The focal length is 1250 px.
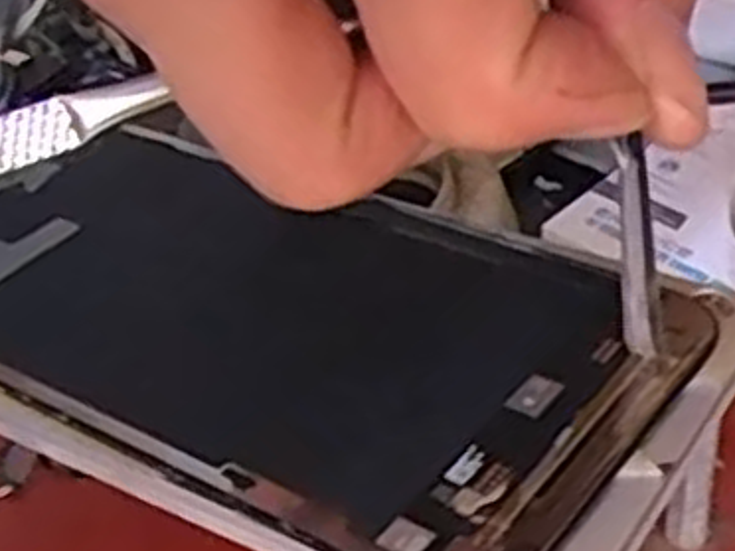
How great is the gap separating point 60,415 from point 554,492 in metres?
0.075

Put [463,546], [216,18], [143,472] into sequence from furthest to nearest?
[143,472] → [463,546] → [216,18]

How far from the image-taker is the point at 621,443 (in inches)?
6.86

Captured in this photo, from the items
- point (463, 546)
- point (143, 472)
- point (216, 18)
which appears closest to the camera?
point (216, 18)

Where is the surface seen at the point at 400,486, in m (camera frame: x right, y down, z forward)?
(0.004, 0.029, 0.170)

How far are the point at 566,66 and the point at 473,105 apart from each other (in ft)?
0.039

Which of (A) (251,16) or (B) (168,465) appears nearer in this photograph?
(A) (251,16)

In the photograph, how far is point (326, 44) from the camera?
14.2 centimetres

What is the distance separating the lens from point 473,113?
0.144 m

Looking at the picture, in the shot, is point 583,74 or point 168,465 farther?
point 168,465

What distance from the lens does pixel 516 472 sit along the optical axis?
0.171m

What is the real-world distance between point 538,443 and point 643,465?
0.048 ft

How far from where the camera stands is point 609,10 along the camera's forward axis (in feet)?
0.525

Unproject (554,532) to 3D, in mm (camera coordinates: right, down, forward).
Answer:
(24, 34, 163)

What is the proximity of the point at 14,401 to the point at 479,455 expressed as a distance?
0.074m

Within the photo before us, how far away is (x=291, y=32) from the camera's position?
139 millimetres

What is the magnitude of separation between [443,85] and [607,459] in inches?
2.39

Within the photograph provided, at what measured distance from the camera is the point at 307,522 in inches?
6.60

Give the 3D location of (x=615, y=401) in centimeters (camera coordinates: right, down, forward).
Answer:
(3.6, 1.8, 18.1)

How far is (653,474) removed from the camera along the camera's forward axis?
6.76 inches

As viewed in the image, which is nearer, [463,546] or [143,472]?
[463,546]

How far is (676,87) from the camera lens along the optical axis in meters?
0.157
